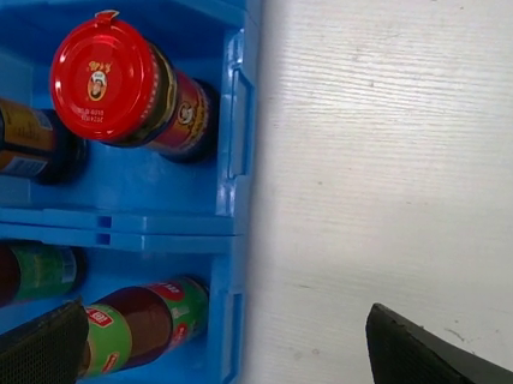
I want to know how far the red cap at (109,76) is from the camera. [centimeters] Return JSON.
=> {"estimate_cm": 25.3}
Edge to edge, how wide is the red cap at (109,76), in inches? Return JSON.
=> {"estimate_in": 2.5}
